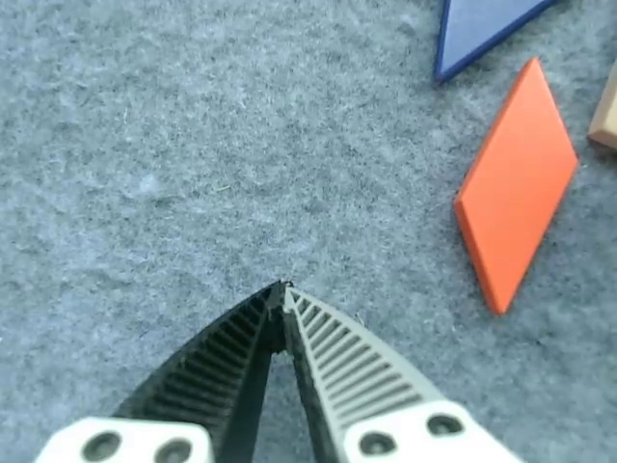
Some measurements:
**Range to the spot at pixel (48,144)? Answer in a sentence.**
The spot at pixel (48,144) has a depth from the camera of 14.2 cm.

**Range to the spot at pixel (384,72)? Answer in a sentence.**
The spot at pixel (384,72) has a depth from the camera of 13.8 cm.

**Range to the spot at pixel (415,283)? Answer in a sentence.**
The spot at pixel (415,283) has a depth from the camera of 13.2 cm.

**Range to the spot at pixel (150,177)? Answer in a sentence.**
The spot at pixel (150,177) has a depth from the camera of 13.9 cm.

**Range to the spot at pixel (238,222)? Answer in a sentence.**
The spot at pixel (238,222) has a depth from the camera of 13.7 cm.

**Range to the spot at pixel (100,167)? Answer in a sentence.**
The spot at pixel (100,167) has a depth from the camera of 14.1 cm.

